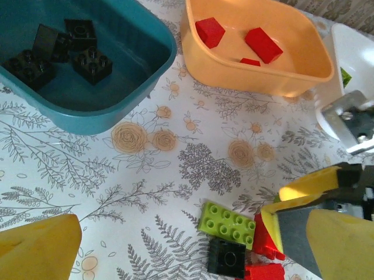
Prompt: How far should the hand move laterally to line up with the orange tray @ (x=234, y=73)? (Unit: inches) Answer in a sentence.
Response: Taken left-right from the claw, the orange tray @ (x=234, y=73) is located 2.2 inches to the right.

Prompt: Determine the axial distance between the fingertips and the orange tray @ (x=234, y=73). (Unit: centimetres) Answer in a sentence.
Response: The gripper's remaining advance to be level with the orange tray @ (x=234, y=73) is 23.7 centimetres.

